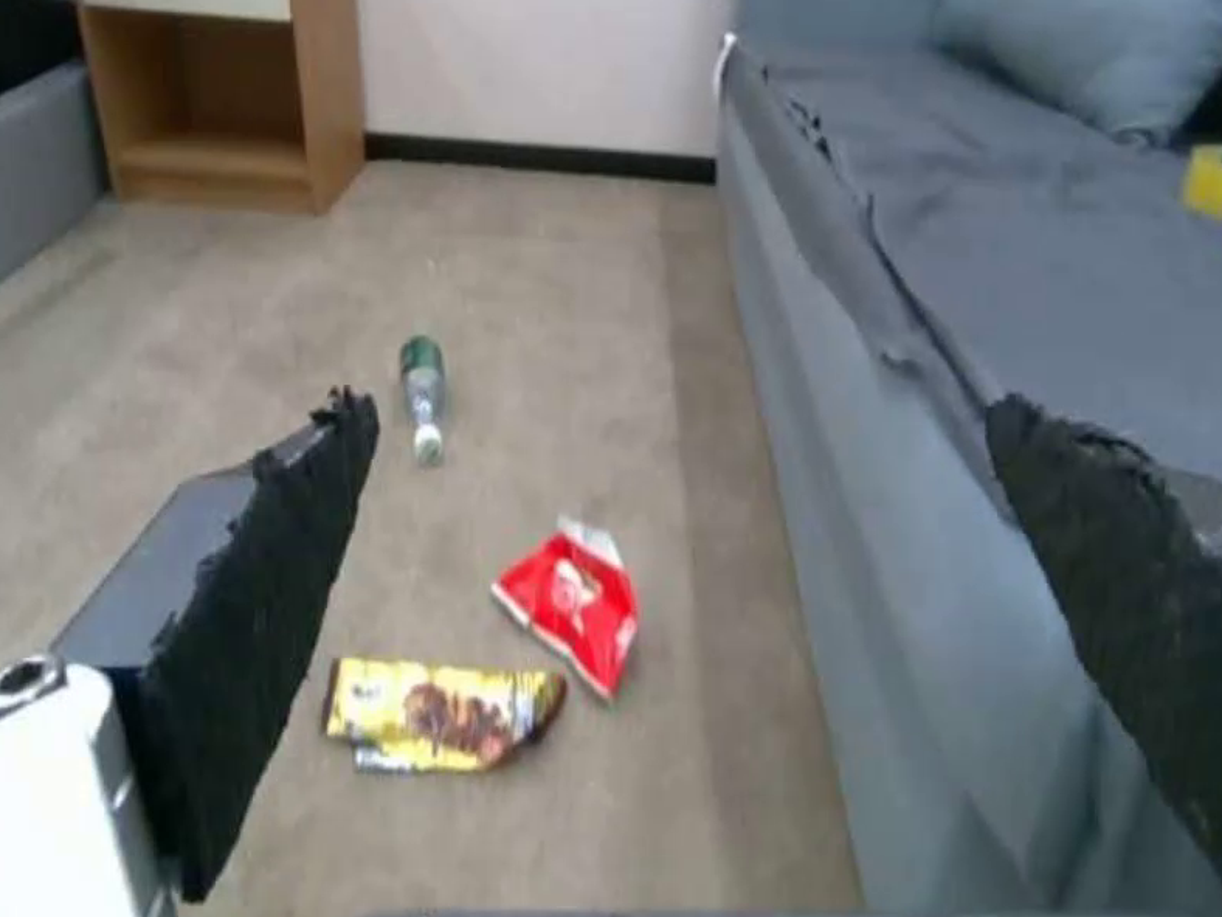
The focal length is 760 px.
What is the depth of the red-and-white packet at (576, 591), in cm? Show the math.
True size: about 13.2 cm
Endpoints: (535, 550), (630, 645)
Size in the image = sqrt((630 - 535)^2 + (645 - 550)^2) = 134 px
Depth = focal length * true size / size in the image = 760 * 13.2 / 134 = 74.9 cm
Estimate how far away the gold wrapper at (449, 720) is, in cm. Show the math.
True size: about 18.7 cm
Endpoints: (327, 712), (546, 727)
Size in the image = sqrt((546 - 327)^2 + (727 - 712)^2) = 220 px
Depth = focal length * true size / size in the image = 760 * 18.7 / 220 = 64.6 cm
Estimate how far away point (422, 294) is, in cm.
126.6
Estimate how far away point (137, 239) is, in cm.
134.5
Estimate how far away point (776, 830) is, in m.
0.614
